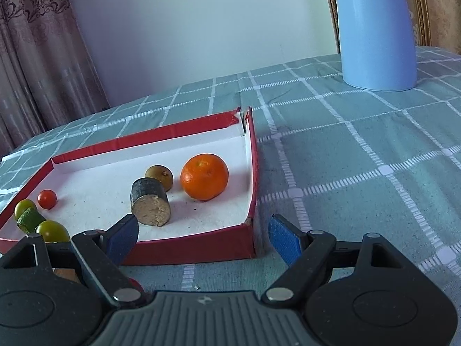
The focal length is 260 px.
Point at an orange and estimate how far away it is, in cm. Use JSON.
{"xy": [203, 177], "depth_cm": 22.7}
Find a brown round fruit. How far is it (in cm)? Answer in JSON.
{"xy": [161, 173], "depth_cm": 26.0}
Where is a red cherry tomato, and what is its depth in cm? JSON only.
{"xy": [47, 198], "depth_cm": 29.5}
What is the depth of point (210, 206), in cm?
23.1
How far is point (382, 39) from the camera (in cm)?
30.1
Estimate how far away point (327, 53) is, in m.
0.917
